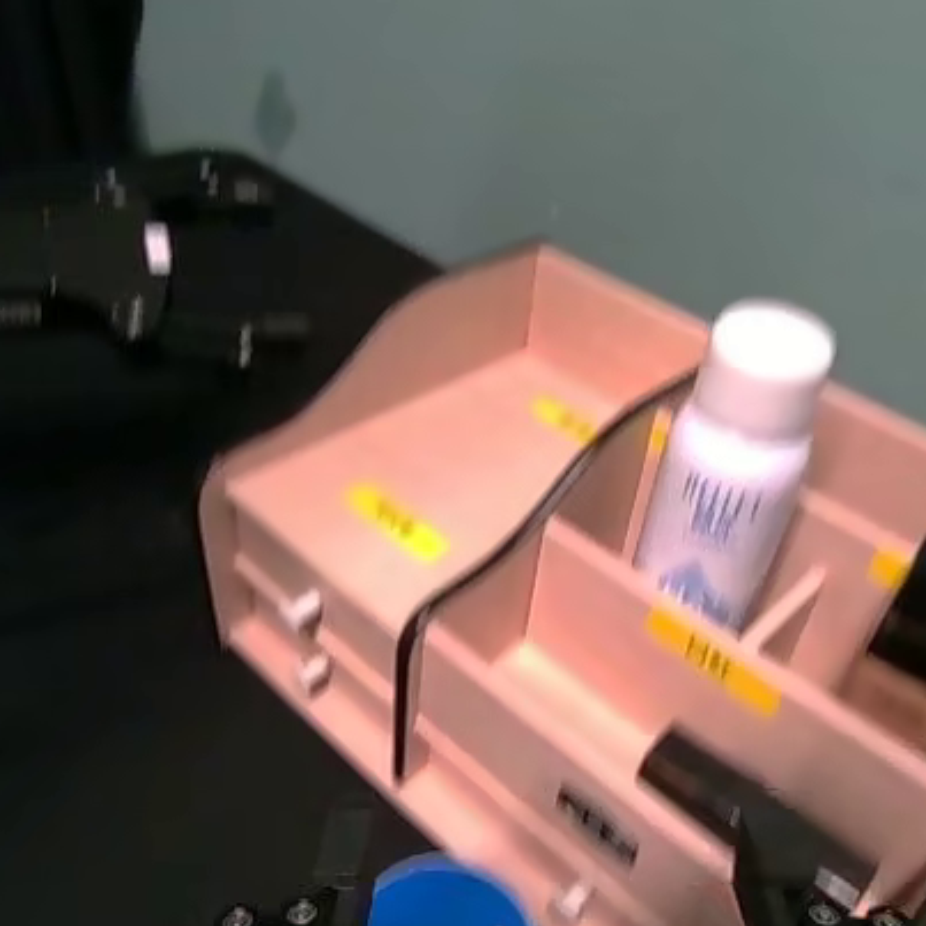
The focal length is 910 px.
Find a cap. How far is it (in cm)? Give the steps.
Pixel: (766, 361)
Endpoints: (708, 347), (821, 387)
Size in the image = sqrt((821 - 708)^2 + (387 - 347)^2) = 120 px
Physical size: about 3.3 cm
Distance = focal length * physical size / size in the image = 910 * 3.3 / 120 = 25.0 cm
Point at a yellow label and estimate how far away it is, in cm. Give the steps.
Pixel: (685, 642)
Endpoints: (649, 614), (777, 707)
Size in the image = sqrt((777 - 649)^2 + (707 - 614)^2) = 158 px
Physical size: about 4.9 cm
Distance = focal length * physical size / size in the image = 910 * 4.9 / 158 = 28.2 cm
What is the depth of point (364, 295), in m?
0.66
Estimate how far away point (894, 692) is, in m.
0.28
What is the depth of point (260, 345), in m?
0.37
